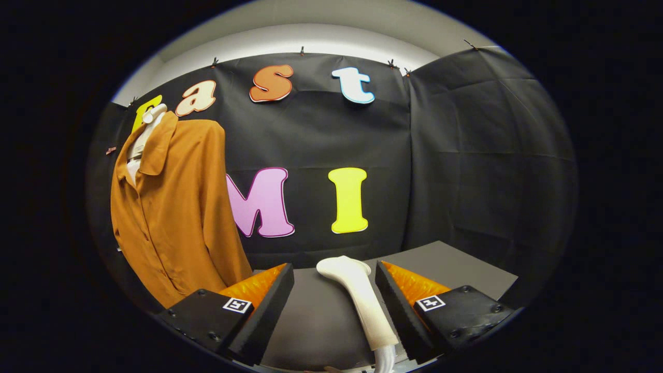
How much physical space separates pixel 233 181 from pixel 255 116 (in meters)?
0.321

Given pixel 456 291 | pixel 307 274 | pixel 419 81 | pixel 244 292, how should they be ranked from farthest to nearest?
pixel 419 81, pixel 307 274, pixel 244 292, pixel 456 291

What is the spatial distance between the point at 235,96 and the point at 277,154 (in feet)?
1.307

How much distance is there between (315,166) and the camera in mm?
676

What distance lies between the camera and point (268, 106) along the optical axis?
59.1 cm

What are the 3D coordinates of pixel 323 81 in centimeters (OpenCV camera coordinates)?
(-5.4, -61.1, 63.1)

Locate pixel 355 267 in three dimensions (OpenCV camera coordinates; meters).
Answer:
(0.035, 0.151, 0.277)

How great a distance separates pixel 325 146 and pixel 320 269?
55.1 centimetres

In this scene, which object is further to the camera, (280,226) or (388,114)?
(388,114)

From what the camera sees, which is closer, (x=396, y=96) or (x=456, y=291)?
(x=456, y=291)

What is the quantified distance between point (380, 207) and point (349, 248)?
0.264 metres

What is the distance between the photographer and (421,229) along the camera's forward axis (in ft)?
2.634

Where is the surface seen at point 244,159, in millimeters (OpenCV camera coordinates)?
(-360, -154, 590)

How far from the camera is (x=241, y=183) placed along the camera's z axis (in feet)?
1.956

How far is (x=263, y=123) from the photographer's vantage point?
23.49 inches

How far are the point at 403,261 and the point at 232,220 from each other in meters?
0.372

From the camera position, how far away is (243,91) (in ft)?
1.784

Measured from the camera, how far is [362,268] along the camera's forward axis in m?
0.279

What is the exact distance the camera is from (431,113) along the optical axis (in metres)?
0.687

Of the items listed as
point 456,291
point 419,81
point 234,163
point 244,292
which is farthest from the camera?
point 419,81

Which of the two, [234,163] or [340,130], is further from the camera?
[340,130]

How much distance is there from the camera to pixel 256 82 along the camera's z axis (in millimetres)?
548

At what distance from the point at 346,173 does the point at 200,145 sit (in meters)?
0.582
